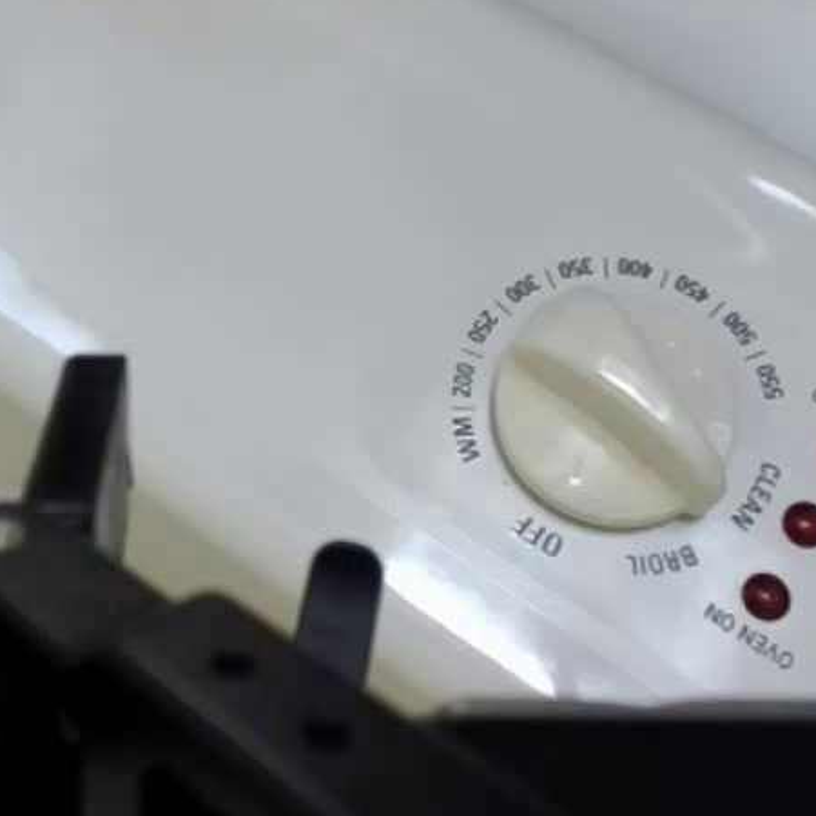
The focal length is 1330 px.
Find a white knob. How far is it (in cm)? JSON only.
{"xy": [608, 450], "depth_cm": 27.2}
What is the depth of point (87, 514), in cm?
12.7
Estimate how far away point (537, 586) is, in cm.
27.1
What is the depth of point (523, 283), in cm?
29.5
